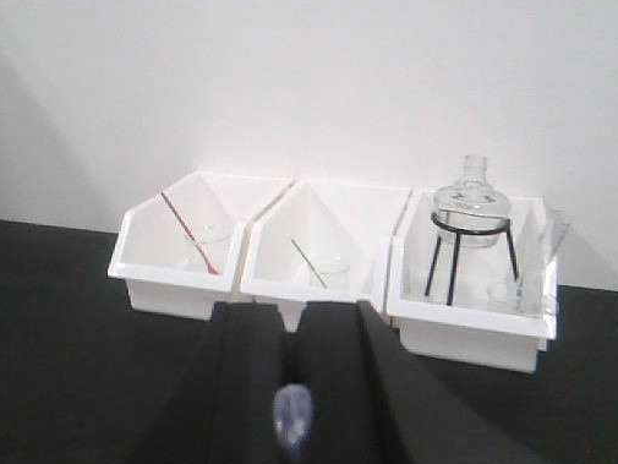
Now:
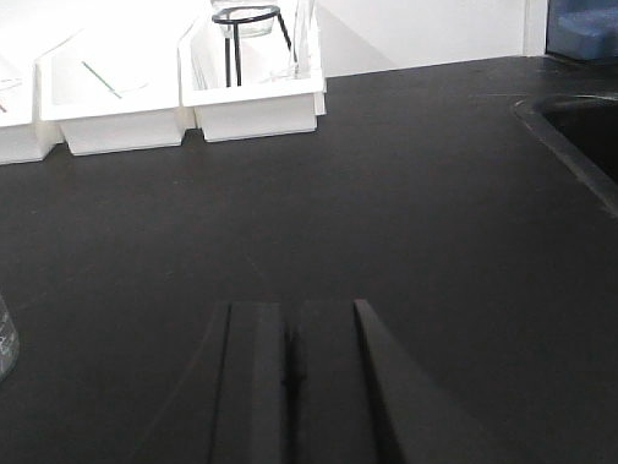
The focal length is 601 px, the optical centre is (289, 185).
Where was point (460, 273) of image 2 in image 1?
out of view
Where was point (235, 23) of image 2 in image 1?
[458, 233]
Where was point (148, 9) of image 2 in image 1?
[361, 176]
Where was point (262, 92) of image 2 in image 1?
[476, 320]
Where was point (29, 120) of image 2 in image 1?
[229, 289]
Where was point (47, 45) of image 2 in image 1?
[256, 193]
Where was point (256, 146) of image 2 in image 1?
[458, 376]
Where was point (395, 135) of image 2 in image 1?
out of view
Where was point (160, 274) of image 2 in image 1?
out of view
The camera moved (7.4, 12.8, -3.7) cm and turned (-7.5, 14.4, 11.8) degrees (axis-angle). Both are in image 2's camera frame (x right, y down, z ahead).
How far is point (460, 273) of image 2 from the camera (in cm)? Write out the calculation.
Match in image 1: out of view, so can't triangulate
Depth ≈ 41.8 cm
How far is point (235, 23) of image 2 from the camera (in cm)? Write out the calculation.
Match in image 1: (458, 233)
Lens distortion: small
Corrected for the turn = (458, 233) rotated by (7.5, -14.4, -11.8) degrees = (302, 135)
Disparity in y = 135 − 23 = 112 px
Pixels from centre = 135 − 185 = -50 px
Depth = (focal length × move down − pixels from centre × move ahead) ÷ disparity = (601 × 12.8 − (-50) × (-3.7)) ÷ 112 = (7692.8 − 185) ÷ 112 = 7507.8 ÷ 112 = 67.0 cm
